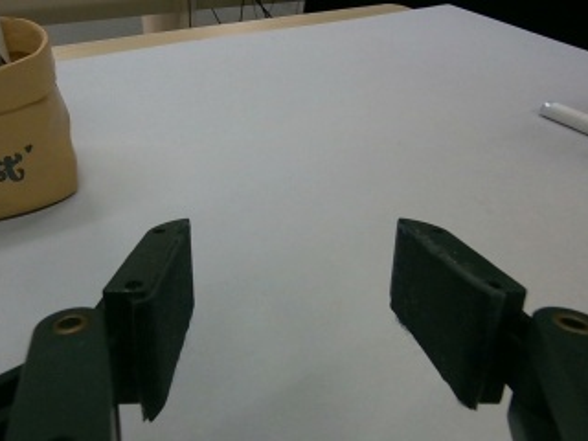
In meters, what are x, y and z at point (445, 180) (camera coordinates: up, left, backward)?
(0.026, -0.099, -0.272)

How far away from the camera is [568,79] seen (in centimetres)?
41.9

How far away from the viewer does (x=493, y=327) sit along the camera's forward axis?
0.07m

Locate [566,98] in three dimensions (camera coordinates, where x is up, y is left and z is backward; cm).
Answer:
(11.2, -24.8, -38.4)

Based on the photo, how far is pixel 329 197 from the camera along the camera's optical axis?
0.799ft

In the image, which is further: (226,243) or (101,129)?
(101,129)

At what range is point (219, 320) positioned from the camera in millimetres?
170

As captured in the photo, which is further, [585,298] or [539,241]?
[539,241]

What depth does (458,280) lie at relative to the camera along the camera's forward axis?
0.08m

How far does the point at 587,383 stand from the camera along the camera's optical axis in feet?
0.19

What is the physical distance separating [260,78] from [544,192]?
0.774 feet

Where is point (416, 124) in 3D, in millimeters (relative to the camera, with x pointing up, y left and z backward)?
(77, -96, -325)

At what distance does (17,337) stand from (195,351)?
72 mm

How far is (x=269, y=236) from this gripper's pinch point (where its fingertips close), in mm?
100

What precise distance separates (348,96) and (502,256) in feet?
0.61

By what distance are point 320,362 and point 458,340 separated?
9.2 centimetres

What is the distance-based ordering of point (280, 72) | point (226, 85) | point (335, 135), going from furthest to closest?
point (280, 72) → point (226, 85) → point (335, 135)

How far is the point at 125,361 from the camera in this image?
0.228 feet

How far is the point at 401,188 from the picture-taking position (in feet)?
0.85

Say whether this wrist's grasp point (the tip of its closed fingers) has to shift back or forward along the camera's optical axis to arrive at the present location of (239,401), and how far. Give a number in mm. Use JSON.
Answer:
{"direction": "forward", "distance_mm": 32}

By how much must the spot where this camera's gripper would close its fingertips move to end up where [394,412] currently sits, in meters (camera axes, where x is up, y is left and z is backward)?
(-0.064, -0.037, -0.039)

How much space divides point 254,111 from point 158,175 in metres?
0.11

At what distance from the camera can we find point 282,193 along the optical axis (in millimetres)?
240

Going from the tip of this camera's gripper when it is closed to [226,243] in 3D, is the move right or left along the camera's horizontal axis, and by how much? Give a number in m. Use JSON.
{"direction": "left", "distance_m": 0.035}

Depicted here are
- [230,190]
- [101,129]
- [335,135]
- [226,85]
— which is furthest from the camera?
[226,85]

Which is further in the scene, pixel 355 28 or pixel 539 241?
pixel 355 28

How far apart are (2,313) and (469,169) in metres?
0.28
